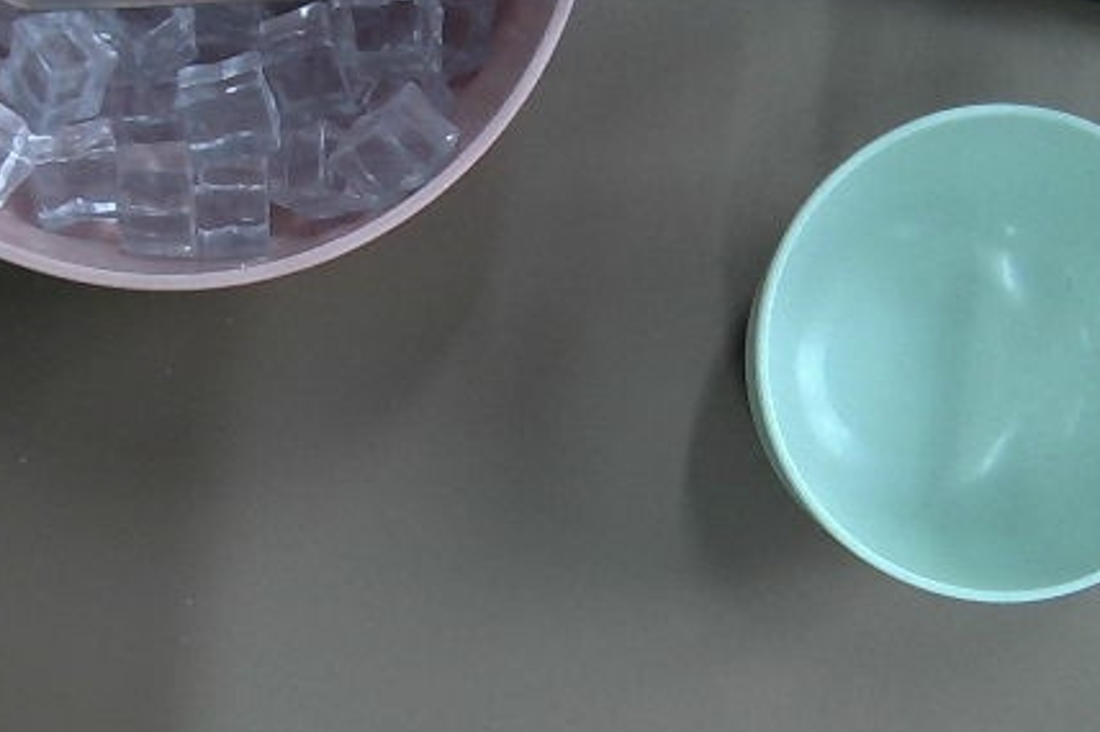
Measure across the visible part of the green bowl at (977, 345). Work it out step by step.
Actual size ≈ 13.4 cm
Edges: (975, 106), (975, 599)
Size in pixels = 599 - 106 = 493 px
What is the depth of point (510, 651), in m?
0.373
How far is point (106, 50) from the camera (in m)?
0.305
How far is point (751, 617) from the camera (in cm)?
37.6
